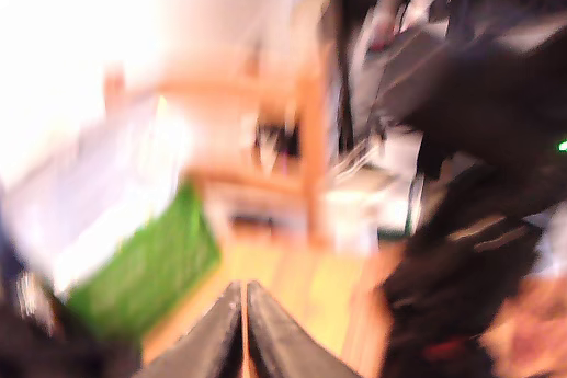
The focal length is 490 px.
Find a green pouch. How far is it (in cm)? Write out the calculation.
Position in the image: (148, 270)
Endpoints: (90, 328), (207, 218)
Span in pixels = √((207 − 90)² + (328 − 218)²) = 161 px
Physical span ≈ 16.9 cm
Distance from the camera = focal length × physical span ÷ span in pixels = 490 × 16.9 ÷ 161 = 51.4 cm
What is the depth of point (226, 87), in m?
0.624
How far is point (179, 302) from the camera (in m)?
0.536
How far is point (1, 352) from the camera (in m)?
0.394
